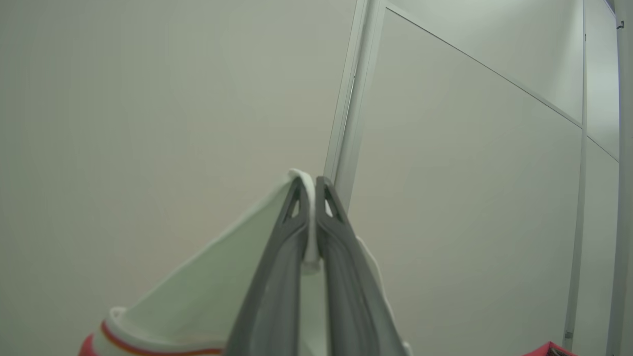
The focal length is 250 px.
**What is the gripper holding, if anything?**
A piece of white fabric

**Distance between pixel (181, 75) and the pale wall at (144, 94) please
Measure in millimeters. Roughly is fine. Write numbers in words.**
Sixty-three millimetres.

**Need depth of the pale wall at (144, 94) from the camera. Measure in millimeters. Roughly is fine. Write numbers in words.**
Three hundred seventy-one millimetres.

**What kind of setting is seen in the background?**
The background is an indoor space with plain, pale panelled walls.

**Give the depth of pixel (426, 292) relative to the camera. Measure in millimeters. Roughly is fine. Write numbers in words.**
Six hundred nine millimetres.

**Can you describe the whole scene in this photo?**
Two dark gripper fingers reach up from the bottom of the view and pinch a piece of white fabric, which drapes down on either side. Some red fabric shows along the lower edge. Behind it all are plain, pale wall panels divided by light-coloured strips.

